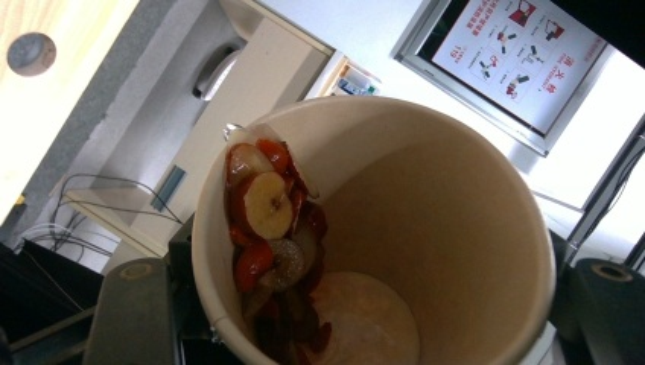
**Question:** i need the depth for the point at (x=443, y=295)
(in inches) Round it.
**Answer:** about 5 inches

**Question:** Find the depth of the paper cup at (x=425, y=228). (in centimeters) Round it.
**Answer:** about 12 centimeters

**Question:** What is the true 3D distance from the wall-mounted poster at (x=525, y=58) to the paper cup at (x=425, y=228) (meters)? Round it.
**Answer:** about 1.60 meters

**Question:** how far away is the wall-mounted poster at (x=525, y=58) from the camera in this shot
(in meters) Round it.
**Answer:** about 1.38 meters

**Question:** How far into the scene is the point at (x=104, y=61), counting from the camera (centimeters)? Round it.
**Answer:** about 122 centimeters

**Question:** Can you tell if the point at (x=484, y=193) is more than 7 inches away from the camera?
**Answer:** no

